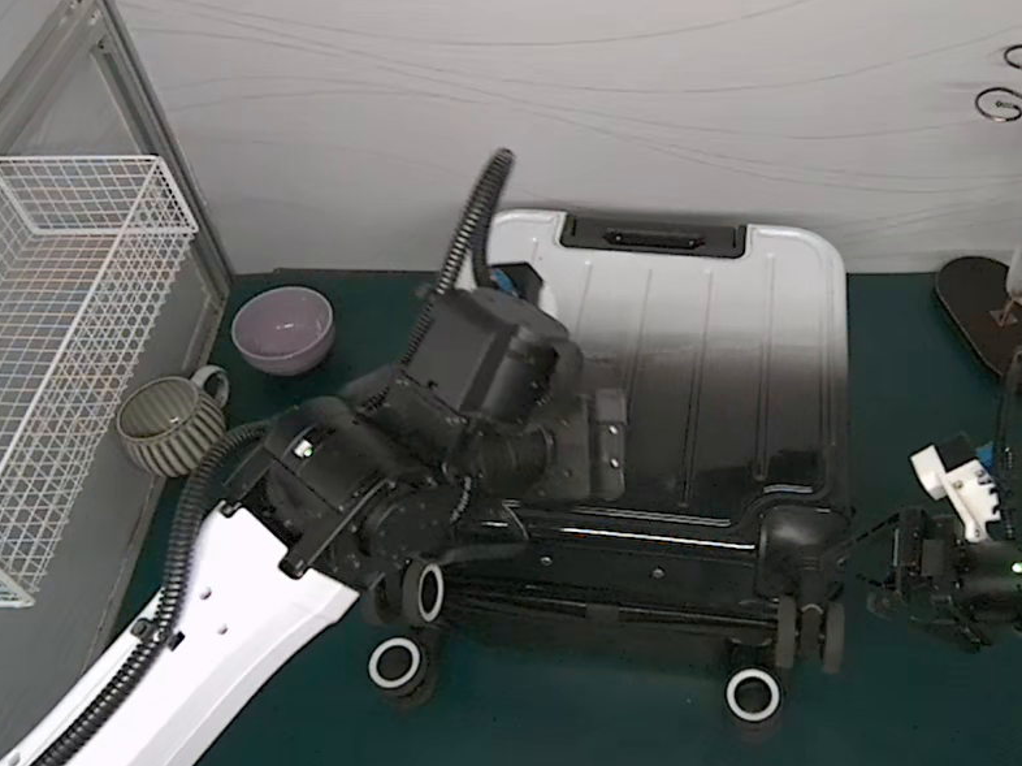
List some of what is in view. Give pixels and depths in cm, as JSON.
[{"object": "black metal hook stand", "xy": [1014, 341], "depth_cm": 116.8}]
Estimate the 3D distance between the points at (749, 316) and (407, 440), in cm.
47.9
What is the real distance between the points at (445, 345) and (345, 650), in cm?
15.2
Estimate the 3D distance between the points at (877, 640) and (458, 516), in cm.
38.5
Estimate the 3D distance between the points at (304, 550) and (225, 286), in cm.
93.5
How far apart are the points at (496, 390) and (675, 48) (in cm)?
65.9
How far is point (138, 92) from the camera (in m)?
1.018
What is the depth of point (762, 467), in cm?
78.9
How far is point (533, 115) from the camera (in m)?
1.099
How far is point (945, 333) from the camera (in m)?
1.195
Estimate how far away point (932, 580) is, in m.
0.647
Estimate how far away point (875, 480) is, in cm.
78.6
